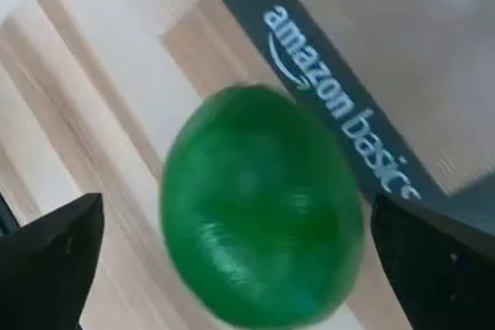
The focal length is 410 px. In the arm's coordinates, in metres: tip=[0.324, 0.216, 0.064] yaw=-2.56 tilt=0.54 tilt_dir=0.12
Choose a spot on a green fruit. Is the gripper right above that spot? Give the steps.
Green fruit: pixel (261, 208)
Spot straight below the gripper: (256, 200)
Error right in the image ≈ 0.002 m
Error up in the image ≈ -0.002 m
Image right, in the arm's axes = (cos(yaw), sin(yaw)) = (cos(-2.56), sin(-2.56)) = (-0.836, -0.549)
Image up, in the arm's axes = (-sin(yaw), cos(yaw)) = (0.549, -0.836)
Move = error right * image right + error up * image up = 0.002 * (-0.836, -0.549) + (-0.002) * (0.549, -0.836) = (-0.003, 0.001) m
Goal = tip + move = (0.324, 0.216) + (-0.003, 0.001) = (0.321, 0.217) m
Distance to move = sqrt((-0.003)^2 + 0.001^2) = 0.003 m
Lined up (within 0.02 m)? 0.003 < 0.02, so yes
